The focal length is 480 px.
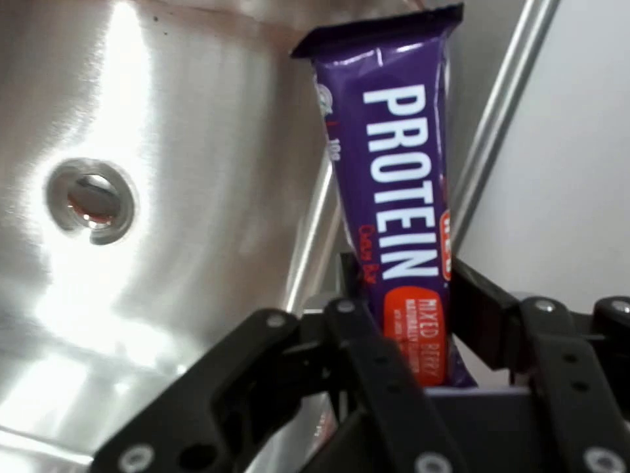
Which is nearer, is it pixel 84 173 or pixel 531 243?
pixel 531 243

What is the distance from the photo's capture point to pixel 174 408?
9.1 centimetres

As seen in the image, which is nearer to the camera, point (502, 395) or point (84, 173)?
point (502, 395)

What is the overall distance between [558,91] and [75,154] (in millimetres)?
316

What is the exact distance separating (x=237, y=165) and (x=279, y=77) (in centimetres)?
6.8

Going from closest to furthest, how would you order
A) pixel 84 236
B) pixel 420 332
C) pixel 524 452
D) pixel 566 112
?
1. pixel 524 452
2. pixel 420 332
3. pixel 566 112
4. pixel 84 236

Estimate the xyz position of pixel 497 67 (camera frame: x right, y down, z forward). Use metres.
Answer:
(0.078, -0.072, 0.204)

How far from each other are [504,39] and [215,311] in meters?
0.277

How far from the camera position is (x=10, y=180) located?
0.361 m

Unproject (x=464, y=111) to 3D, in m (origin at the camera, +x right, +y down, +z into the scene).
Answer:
(0.066, -0.055, 0.212)

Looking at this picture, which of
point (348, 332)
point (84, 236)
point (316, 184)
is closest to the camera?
point (348, 332)

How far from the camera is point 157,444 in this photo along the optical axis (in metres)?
0.082

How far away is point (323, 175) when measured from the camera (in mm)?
333

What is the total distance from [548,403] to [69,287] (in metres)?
0.386

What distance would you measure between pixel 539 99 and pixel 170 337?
0.315 m

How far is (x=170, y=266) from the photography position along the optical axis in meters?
0.371

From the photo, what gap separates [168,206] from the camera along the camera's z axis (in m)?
0.356

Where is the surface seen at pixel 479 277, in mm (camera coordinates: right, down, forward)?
(50, 13, 147)

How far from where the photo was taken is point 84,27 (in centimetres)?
32.0

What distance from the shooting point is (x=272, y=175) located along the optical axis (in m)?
0.339

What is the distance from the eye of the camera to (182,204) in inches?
13.94

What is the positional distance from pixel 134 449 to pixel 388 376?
0.151 ft
